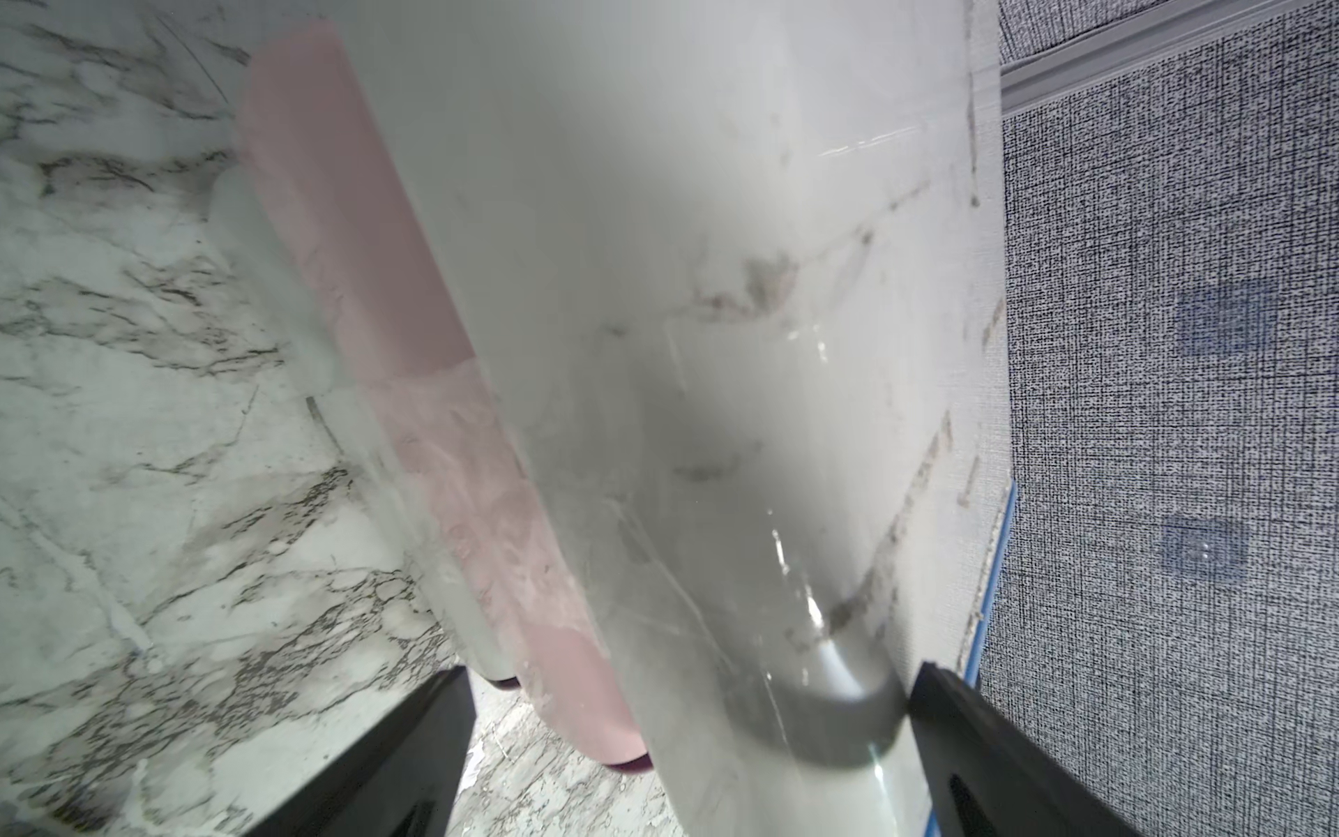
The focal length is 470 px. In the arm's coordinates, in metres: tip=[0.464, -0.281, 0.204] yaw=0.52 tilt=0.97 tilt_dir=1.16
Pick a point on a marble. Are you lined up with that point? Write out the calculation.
Marble: pixel (220, 629)
Spot straight below the gripper: (377, 555)
Offset right in the image ≈ -0.051 m
Offset up in the image ≈ -0.018 m
Image right, in the arm's axes = (cos(yaw), sin(yaw)) = (cos(0.52), sin(0.52)) = (0.868, 0.497)
Image up, in the arm's axes = (-sin(yaw), cos(yaw)) = (-0.497, 0.868)
Move = offset right × image right + offset up × image up = -0.051 × (0.868, 0.497) + (-0.018) × (-0.497, 0.868) = (-0.035, -0.041) m
New position = tip + move = (0.464, -0.281) + (-0.035, -0.041) = (0.429, -0.322) m
Length of the move = √((-0.035)² + (-0.041)²) = 0.054 m
Lined up (within 0.02 m)? 0.054 ≥ 0.02, so no
